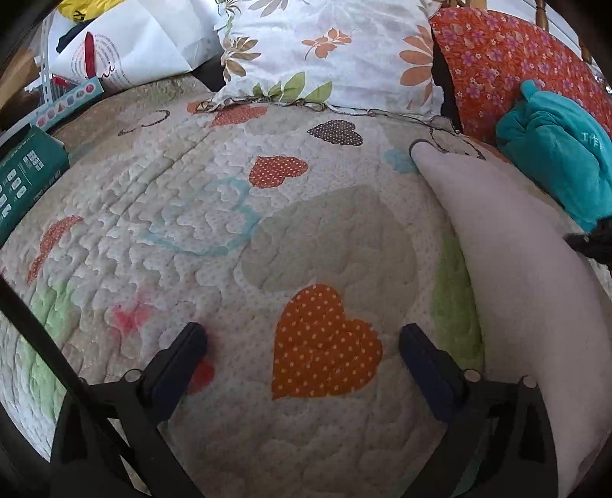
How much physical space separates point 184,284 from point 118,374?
0.066 m

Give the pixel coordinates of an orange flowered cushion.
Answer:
[508, 64]

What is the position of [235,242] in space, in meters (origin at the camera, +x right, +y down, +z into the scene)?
(-0.045, -0.009, 0.149)

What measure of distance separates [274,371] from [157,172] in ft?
0.749

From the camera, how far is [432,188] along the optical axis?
0.608ft

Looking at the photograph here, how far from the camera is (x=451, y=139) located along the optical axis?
28.7 cm

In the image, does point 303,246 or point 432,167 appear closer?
point 303,246

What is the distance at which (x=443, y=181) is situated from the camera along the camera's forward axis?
16.5 centimetres

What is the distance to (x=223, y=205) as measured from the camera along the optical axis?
0.175 meters

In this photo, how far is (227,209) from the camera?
0.171 metres

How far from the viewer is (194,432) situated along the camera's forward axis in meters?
0.071

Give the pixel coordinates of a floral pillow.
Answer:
[328, 50]

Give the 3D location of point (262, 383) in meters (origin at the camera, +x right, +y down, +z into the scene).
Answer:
(-0.018, 0.056, 0.091)

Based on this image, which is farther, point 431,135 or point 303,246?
point 431,135

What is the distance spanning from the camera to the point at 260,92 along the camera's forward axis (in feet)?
1.060

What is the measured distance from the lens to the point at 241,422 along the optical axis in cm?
7.8

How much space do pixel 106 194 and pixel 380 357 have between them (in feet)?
0.909

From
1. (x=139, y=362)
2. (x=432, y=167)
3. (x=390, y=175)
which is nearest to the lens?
(x=139, y=362)

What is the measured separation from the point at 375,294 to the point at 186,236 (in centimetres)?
13.0
